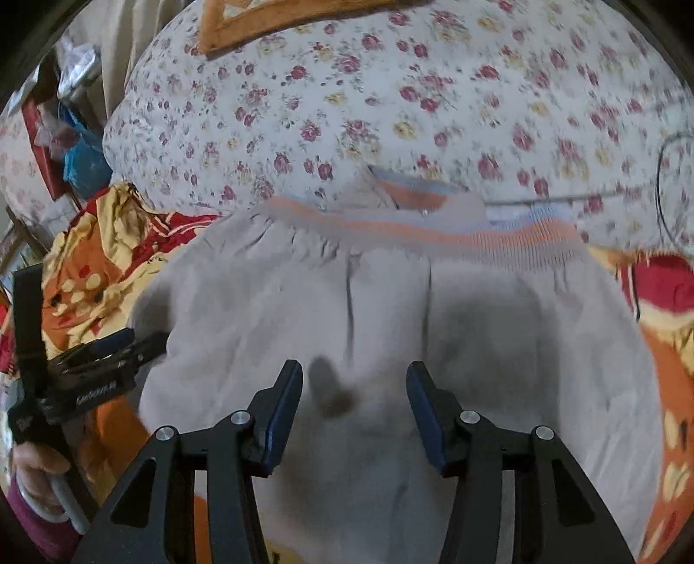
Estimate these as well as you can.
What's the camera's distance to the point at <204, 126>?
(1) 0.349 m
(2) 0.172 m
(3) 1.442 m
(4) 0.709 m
1
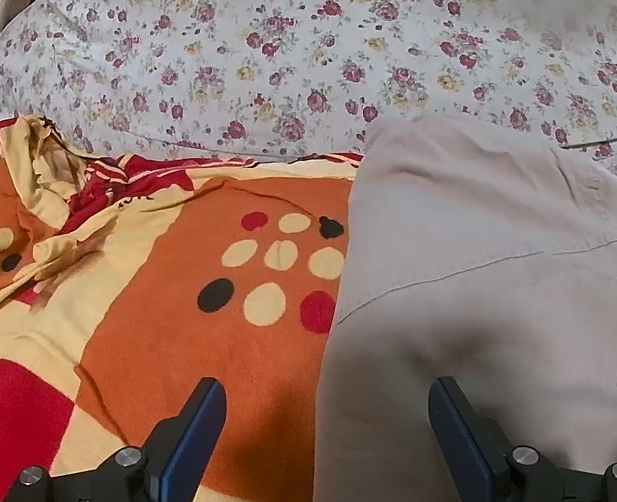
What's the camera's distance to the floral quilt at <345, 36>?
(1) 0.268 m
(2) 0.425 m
2
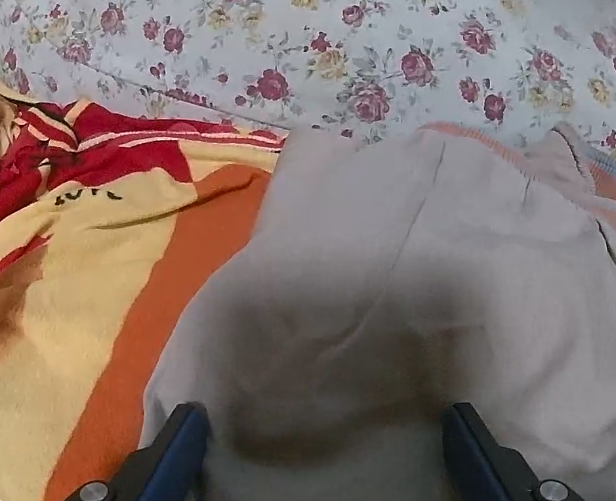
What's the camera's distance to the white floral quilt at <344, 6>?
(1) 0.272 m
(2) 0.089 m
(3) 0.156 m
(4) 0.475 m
1
